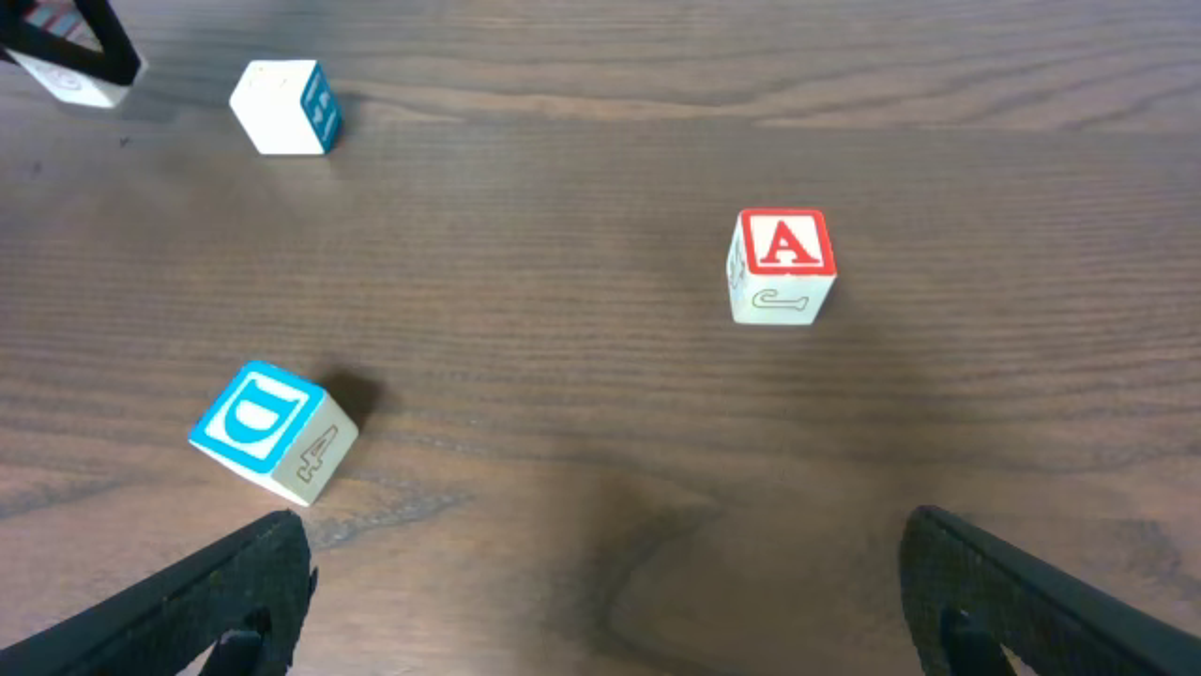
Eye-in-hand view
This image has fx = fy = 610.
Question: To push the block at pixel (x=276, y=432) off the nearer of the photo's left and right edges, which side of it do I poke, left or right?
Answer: right

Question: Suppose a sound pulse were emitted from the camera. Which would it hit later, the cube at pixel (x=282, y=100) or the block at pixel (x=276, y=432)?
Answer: the cube

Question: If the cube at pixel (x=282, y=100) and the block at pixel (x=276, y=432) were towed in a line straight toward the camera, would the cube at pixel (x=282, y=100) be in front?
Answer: no

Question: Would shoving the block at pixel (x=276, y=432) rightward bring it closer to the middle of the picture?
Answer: yes

